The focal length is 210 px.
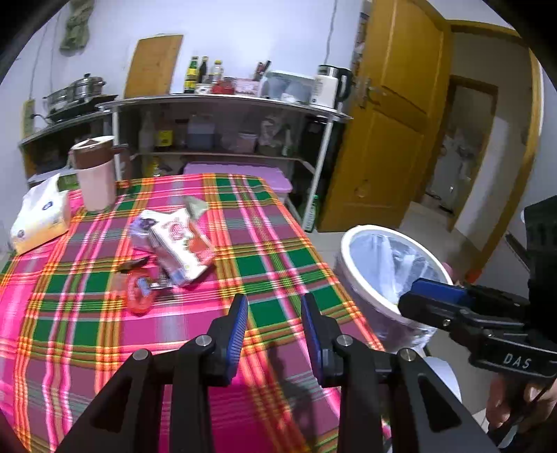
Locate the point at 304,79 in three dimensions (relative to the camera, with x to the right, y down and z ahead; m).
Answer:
(0.149, -0.879, 0.897)

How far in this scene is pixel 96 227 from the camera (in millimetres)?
274

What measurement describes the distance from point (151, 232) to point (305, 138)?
1272 mm

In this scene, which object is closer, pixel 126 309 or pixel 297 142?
pixel 126 309

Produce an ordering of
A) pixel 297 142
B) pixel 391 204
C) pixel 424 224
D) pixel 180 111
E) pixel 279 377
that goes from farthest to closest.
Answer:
pixel 424 224, pixel 391 204, pixel 297 142, pixel 180 111, pixel 279 377

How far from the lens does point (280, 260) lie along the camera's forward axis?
29.8 centimetres

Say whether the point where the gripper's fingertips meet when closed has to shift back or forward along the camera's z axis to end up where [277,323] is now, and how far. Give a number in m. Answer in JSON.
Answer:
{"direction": "forward", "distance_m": 0.086}

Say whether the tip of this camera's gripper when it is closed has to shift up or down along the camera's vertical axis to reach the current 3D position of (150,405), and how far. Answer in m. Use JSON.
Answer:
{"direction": "down", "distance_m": 0.018}

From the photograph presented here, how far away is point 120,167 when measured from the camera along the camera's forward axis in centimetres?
79.5

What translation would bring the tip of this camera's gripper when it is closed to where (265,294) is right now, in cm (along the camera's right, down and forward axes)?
(-1.2, 2.5, 11.5)

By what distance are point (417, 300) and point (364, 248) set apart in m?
0.316

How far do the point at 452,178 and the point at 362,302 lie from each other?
3633 millimetres

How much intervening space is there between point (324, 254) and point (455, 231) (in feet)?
6.834

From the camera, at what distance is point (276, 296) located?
0.809 feet

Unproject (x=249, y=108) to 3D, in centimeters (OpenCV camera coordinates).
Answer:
(-16.5, -84.5, 113.8)

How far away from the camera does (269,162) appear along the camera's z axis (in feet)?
4.282

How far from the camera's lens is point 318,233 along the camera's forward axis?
1.343 meters

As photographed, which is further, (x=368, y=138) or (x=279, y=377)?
(x=368, y=138)

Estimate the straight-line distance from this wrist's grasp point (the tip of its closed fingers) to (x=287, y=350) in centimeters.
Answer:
9.3

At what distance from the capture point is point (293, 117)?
1191 mm

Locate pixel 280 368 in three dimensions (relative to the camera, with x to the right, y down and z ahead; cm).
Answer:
(0.4, 11.6, 17.5)

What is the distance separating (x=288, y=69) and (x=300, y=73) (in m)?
0.088

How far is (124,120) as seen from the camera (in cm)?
72.8

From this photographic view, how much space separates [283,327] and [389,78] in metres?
1.298

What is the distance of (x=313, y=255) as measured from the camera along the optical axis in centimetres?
31.9

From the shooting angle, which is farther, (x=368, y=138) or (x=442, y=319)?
(x=368, y=138)

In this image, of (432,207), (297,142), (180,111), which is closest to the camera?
(180,111)
